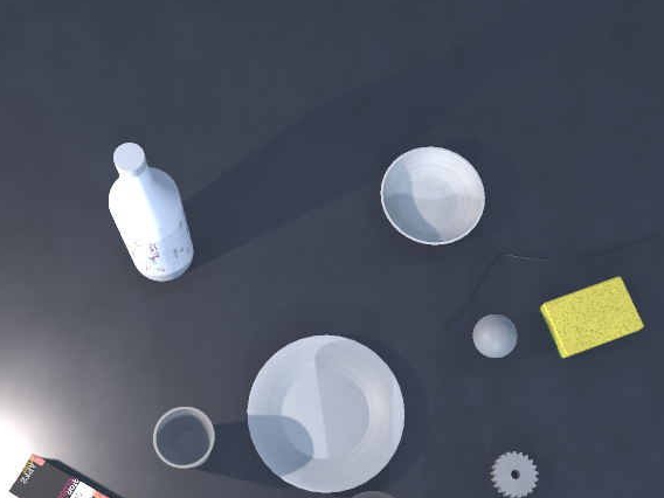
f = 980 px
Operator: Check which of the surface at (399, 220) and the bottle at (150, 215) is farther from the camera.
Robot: The surface at (399, 220)
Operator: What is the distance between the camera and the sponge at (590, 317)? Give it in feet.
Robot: 4.0 ft
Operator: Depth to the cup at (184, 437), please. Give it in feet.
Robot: 3.8 ft
